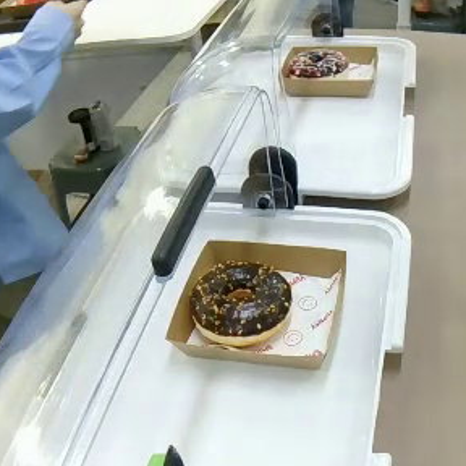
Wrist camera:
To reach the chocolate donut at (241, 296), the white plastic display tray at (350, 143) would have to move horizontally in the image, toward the left.
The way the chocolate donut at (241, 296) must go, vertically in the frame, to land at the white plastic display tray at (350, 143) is up.
